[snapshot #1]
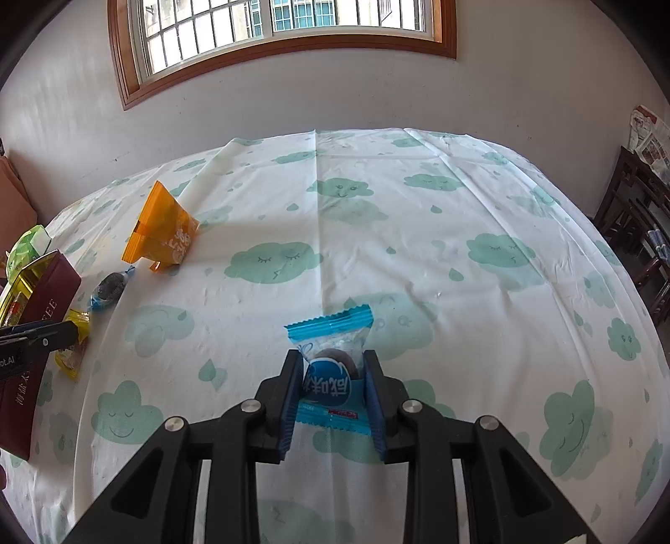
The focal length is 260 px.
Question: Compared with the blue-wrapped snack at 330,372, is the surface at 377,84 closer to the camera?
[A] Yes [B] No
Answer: [B] No

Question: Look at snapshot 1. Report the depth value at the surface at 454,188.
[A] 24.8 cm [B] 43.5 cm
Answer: [A] 24.8 cm

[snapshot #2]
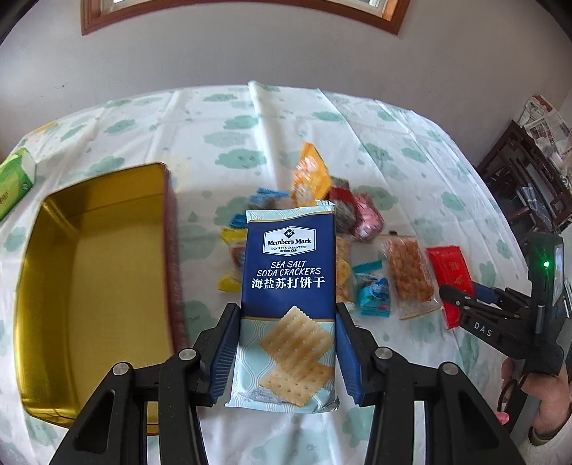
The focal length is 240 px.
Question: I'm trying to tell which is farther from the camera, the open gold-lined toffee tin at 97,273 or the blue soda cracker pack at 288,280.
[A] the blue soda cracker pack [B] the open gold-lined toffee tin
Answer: [B] the open gold-lined toffee tin

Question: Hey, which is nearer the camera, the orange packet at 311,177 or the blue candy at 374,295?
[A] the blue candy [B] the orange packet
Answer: [A] the blue candy

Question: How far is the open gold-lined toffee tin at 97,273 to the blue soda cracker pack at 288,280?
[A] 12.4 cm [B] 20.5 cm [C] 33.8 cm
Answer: [B] 20.5 cm

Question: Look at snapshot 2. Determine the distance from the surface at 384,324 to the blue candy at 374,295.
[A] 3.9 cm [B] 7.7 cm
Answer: [A] 3.9 cm

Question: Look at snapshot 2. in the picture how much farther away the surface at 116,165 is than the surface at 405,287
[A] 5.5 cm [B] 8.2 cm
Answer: [A] 5.5 cm

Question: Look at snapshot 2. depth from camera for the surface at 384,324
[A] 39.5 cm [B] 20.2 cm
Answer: [B] 20.2 cm

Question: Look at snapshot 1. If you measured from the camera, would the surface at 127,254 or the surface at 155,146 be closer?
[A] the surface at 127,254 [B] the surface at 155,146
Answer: [A] the surface at 127,254

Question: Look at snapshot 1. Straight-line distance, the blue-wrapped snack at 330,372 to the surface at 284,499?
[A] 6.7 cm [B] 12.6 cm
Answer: [A] 6.7 cm

